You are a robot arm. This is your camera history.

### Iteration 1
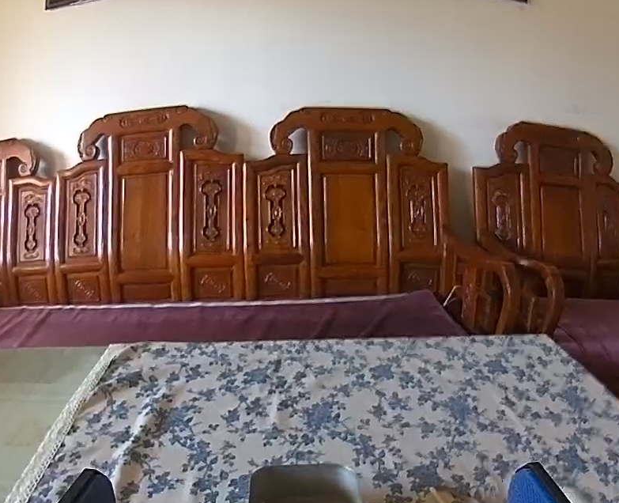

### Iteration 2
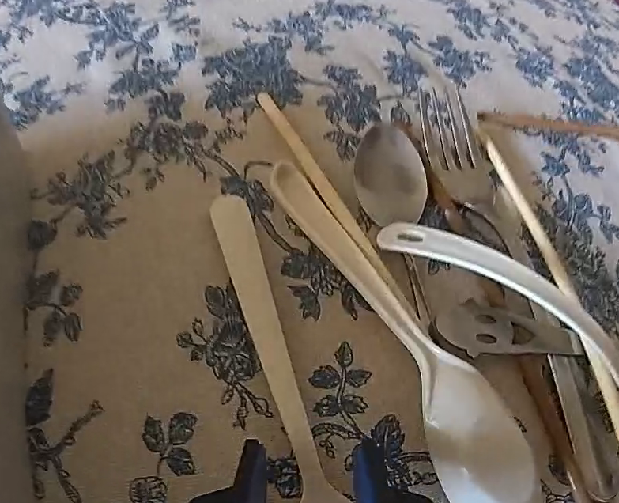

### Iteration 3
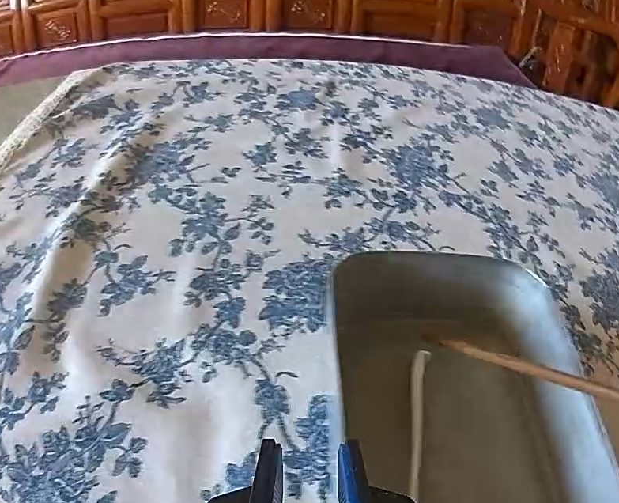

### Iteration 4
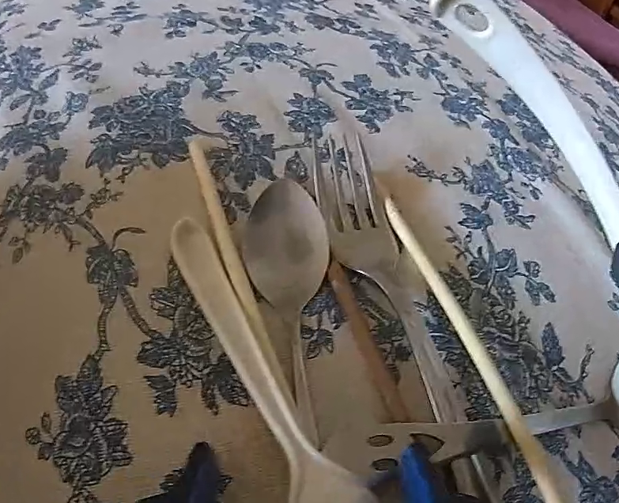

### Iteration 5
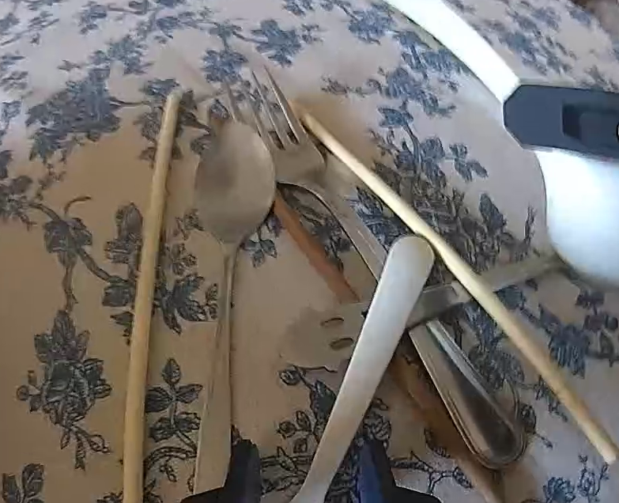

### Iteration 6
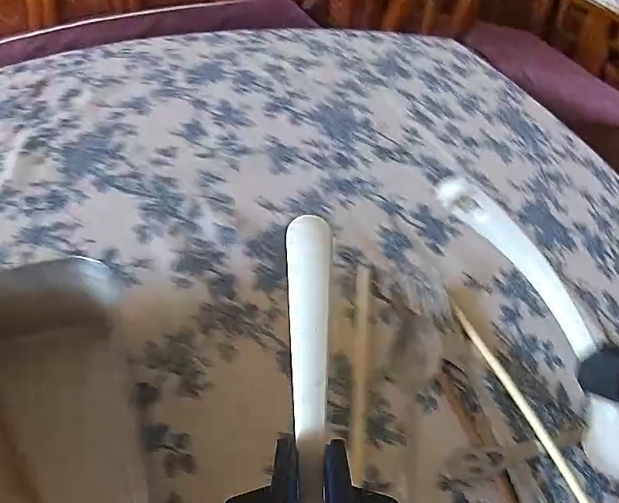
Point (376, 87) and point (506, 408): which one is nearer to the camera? point (506, 408)
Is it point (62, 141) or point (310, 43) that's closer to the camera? point (62, 141)
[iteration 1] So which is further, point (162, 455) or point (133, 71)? point (133, 71)
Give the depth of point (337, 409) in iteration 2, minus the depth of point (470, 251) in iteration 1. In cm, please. -128 cm
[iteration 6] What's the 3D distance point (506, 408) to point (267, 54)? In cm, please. 50 cm
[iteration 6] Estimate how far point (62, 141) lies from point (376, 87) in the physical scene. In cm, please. 34 cm
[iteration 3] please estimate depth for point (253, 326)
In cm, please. 28 cm
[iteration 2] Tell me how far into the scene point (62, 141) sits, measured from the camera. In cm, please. 20 cm
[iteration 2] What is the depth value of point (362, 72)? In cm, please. 24 cm
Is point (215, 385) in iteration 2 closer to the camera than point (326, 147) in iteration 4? yes
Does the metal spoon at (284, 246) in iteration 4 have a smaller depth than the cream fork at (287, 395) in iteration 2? no
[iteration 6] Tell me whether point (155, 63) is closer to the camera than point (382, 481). no
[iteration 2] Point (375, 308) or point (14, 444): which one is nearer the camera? point (14, 444)
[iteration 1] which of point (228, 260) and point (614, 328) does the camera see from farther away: point (228, 260)
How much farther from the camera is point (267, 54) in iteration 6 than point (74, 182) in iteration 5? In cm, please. 39 cm
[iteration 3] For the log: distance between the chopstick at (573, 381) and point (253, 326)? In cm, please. 18 cm
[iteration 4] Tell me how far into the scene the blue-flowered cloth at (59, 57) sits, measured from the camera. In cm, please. 24 cm
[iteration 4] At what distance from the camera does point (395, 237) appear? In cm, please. 19 cm
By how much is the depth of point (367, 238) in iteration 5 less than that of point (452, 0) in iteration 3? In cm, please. 99 cm
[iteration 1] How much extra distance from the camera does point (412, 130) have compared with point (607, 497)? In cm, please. 116 cm
